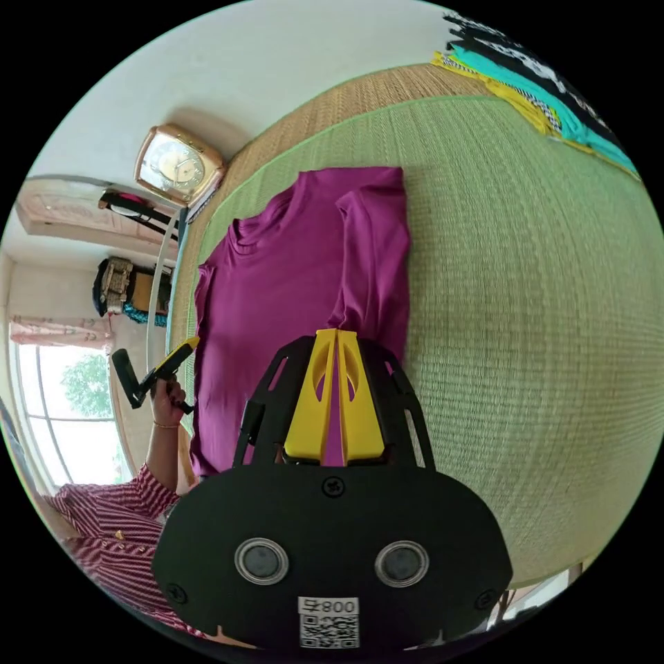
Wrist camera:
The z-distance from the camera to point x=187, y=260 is 0.465 meters.
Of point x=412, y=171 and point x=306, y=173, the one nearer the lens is point x=412, y=171.
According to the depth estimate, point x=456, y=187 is 0.109 meters from the camera.
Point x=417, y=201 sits 0.128 meters from the camera.
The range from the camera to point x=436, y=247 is 0.121 meters.
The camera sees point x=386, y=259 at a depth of 0.129 meters.
